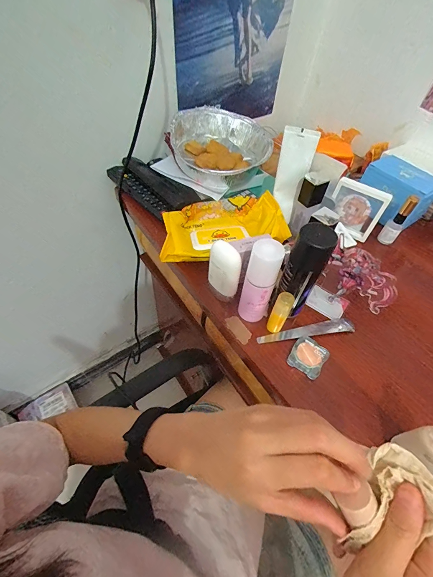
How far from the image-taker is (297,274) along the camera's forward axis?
35.2 centimetres

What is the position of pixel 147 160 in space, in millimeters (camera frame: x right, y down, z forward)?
(-148, -273, 615)

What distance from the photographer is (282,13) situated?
573 millimetres

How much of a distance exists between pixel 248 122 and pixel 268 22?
19.3cm

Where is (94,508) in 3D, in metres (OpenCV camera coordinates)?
(-0.172, 0.309, 0.404)

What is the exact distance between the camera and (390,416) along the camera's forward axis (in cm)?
33.8

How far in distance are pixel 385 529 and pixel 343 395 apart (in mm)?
176

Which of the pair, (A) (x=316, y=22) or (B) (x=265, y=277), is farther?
(A) (x=316, y=22)

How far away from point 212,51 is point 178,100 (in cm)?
10.6

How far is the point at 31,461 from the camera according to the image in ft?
0.921

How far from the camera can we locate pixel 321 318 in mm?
415

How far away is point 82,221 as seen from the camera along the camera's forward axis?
647 millimetres

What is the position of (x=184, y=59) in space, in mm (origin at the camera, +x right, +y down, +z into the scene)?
(-59, -417, 523)

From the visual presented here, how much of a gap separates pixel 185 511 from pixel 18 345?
27.31 inches

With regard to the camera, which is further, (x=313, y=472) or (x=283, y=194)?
(x=283, y=194)

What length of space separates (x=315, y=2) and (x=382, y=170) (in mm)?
416

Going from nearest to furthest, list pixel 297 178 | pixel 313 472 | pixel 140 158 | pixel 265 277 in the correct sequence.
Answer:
pixel 313 472
pixel 265 277
pixel 297 178
pixel 140 158

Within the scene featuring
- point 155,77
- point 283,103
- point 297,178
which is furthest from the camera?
point 283,103

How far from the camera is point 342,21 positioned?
63.1 cm

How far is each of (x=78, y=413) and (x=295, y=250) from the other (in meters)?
0.330

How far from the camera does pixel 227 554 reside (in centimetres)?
35.6

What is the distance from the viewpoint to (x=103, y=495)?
0.409 m

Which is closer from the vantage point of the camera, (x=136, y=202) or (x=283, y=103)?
(x=136, y=202)
